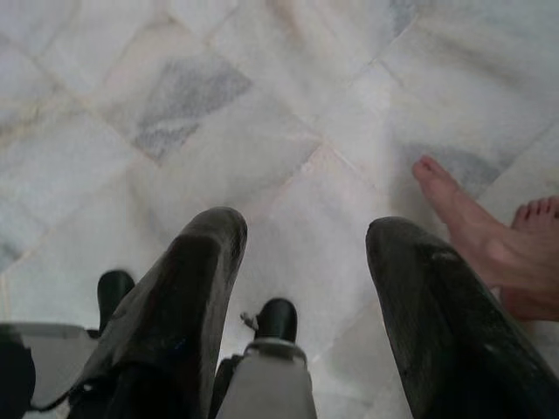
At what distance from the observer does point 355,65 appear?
2.314 ft

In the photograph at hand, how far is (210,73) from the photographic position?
71.5 cm

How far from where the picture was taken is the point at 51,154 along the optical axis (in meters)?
0.715

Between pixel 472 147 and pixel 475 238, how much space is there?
269 mm

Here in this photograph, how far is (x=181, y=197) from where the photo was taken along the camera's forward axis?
689 mm

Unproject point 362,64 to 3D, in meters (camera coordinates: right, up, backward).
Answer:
(0.173, 0.285, -0.705)

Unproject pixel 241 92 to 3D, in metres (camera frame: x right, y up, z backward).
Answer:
(-0.073, 0.227, -0.707)

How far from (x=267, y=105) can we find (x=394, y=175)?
285 millimetres

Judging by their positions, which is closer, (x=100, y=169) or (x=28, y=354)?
(x=28, y=354)

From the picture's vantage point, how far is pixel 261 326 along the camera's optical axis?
634mm

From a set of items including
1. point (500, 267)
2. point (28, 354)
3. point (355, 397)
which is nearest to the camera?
point (28, 354)

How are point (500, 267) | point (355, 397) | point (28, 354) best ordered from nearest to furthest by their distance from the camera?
point (28, 354), point (500, 267), point (355, 397)

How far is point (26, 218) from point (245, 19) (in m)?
0.604

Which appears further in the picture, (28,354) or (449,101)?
(449,101)

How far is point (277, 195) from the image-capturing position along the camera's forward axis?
680 mm

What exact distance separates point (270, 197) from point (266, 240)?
3.26 inches

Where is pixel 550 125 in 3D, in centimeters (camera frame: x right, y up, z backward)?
(53.5, 15.6, -67.8)

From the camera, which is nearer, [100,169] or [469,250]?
[469,250]

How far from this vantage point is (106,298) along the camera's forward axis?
2.088ft

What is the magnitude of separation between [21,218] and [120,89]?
33.0cm

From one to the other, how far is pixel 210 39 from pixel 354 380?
72.3 centimetres

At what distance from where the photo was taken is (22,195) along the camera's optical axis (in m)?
0.710

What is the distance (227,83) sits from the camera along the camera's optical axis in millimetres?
711
